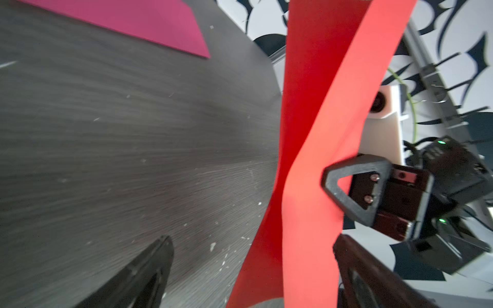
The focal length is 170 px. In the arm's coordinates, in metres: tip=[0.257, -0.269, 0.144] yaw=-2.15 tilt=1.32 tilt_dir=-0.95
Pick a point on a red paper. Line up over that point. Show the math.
Red paper: pixel (161, 21)
Where the gripper would land: (136, 262)
Error right in the image ≈ -0.085 m (measured in the arm's xy plane; from this camera angle, the point appears right of the landing spot)
Error up in the image ≈ 0.289 m
Image right, in the arm's axes = (cos(yaw), sin(yaw)) = (cos(-2.15), sin(-2.15)) = (-0.547, -0.837)
Image up, in the arm's axes = (-sin(yaw), cos(yaw)) = (0.837, -0.547)
Move = error right × image right + error up × image up = -0.085 × (-0.547, -0.837) + 0.289 × (0.837, -0.547) = (0.288, -0.087) m
Goal = tip + move = (0.257, -0.269) + (0.288, -0.087) = (0.545, -0.356) m
Distance to move = √(0.288² + (-0.087)²) = 0.301 m
Lined up before moving (within 0.02 m)? 0.301 ≥ 0.02, so no
